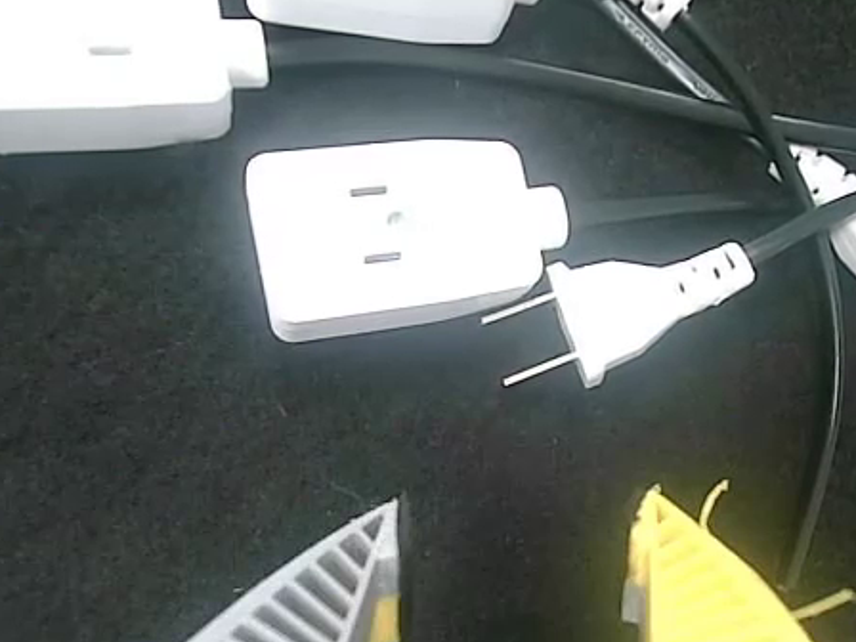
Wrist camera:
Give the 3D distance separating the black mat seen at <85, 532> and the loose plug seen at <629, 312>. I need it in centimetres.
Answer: 10.6 cm.
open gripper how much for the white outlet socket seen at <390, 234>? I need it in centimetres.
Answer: 3.2 cm.
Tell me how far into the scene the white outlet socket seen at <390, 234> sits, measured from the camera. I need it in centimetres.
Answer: 15.0 cm.
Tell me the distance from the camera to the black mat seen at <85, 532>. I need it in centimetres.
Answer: 15.4 cm.
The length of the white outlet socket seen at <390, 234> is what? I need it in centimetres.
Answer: 5.6 cm.
